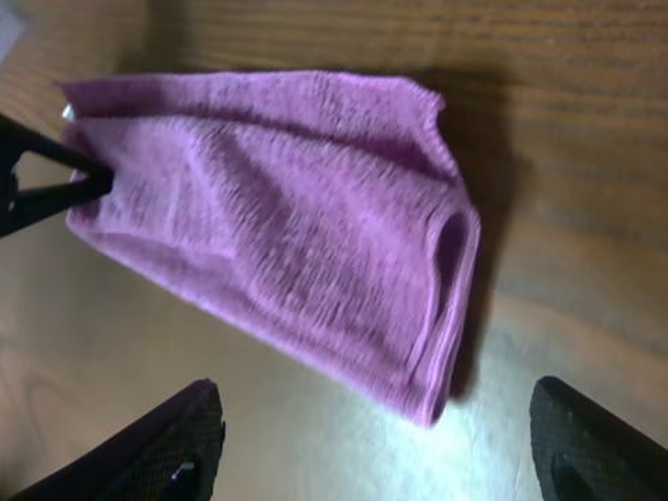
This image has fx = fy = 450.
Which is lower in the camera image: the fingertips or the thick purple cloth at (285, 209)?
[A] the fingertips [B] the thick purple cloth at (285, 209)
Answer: A
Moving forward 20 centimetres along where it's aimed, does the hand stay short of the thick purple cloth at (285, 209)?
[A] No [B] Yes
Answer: A
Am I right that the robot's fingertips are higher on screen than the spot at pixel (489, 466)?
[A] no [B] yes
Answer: B
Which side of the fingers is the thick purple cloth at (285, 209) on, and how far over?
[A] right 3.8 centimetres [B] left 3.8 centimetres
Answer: B
